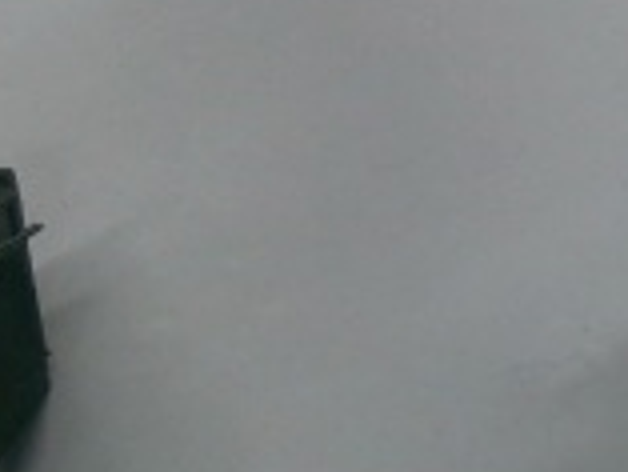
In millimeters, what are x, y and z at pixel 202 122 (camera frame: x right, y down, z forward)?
(-14, -14, 110)

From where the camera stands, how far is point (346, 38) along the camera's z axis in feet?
0.367

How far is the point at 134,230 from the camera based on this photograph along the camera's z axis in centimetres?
10.7

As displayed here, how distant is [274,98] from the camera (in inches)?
4.34

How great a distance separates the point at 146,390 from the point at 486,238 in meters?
0.043

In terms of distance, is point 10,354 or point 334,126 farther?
point 334,126

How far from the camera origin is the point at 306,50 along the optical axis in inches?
4.40

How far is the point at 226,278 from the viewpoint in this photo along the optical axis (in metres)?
0.104

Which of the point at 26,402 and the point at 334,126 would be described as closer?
the point at 26,402

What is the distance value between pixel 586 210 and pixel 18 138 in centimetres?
7.1

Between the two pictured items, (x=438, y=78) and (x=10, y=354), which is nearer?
(x=10, y=354)

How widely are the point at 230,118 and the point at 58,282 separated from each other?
2.9 centimetres

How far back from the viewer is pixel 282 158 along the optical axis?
0.354 ft

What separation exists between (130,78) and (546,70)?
0.053m

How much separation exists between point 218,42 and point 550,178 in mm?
46

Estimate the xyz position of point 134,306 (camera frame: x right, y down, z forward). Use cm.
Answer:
(-2.1, 0.8, 10.4)

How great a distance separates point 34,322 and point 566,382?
0.057 metres

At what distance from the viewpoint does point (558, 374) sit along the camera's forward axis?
0.317 feet

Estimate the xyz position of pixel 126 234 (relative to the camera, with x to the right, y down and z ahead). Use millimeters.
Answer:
(-22, 0, 107)

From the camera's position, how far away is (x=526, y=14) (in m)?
0.111

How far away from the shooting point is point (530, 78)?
10.8 cm
